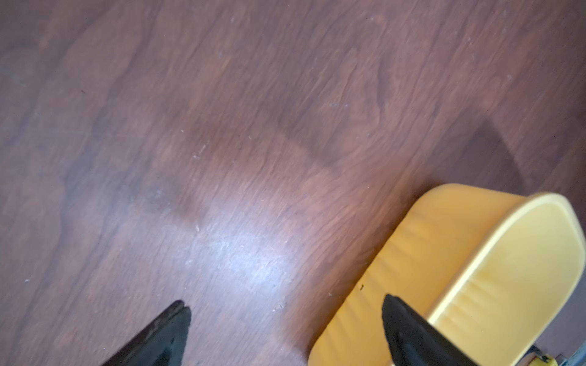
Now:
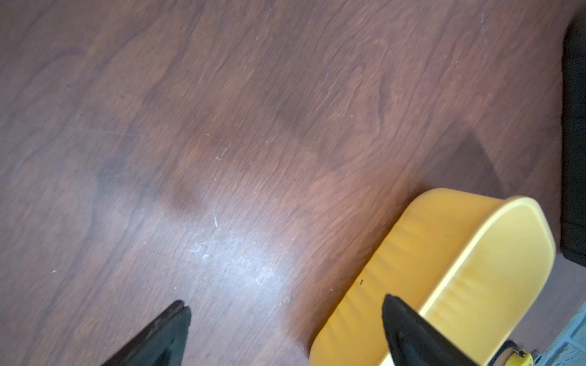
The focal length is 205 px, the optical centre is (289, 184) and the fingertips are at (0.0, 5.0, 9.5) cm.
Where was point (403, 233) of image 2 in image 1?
[408, 234]
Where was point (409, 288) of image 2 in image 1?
[414, 294]
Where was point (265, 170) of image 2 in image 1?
[249, 169]
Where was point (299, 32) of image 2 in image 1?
[281, 10]
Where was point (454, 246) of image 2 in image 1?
[466, 250]
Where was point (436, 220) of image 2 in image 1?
[445, 220]
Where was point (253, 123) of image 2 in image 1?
[233, 116]
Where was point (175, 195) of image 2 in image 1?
[150, 197]
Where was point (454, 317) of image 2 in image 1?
[468, 322]
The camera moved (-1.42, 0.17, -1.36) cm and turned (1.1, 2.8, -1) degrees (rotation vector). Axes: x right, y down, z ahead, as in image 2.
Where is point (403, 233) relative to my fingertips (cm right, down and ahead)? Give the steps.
In image 1: (408, 234)
Lens distortion: small
With the camera's turn undone = (408, 234) rotated by (-1.1, -2.8, 1) degrees = (395, 239)
Disparity in x = 395 - 403 = -8 px, too small to triangulate
Depth ~ 18.5 cm
Right of the camera ~ 10.3 cm
Down from the camera ~ 4.1 cm
Offset = (right, down, depth) - fingertips = (10.3, 4.1, 18.5) - (0.0, 5.0, 9.5) = (10.3, -0.9, 9.0) cm
Is that point where the fingertips would close? no
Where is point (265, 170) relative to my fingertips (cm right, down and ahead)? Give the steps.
In image 1: (249, 169)
Lens distortion: small
With the camera's turn undone = (249, 169) rotated by (-1.1, -2.8, 1) degrees = (239, 172)
Disparity in x = 239 - 265 = -26 px
Pixels from centre = 239 - 289 = -50 px
Depth = (focal length * move right - pixels from centre * move ahead) / disparity = (205 * (-1.42) - (-50) * (-1.36)) / (-26) = (-291.1 - 68) / (-26) = -359.1 / (-26) = 13.8 cm
Right of the camera = (x - centre x) * depth / focal length = (265 - 289) * 13.8 / 205 = -1.6 cm
Down from the camera = (y - centre y) * depth / focal length = (170 - 184) * 13.8 / 205 = -0.9 cm
Offset = (right, down, depth) - fingertips = (-1.6, -0.9, 13.8) - (0.0, 5.0, 9.5) = (-1.6, -5.9, 4.3) cm
Is that point where the fingertips would close? no
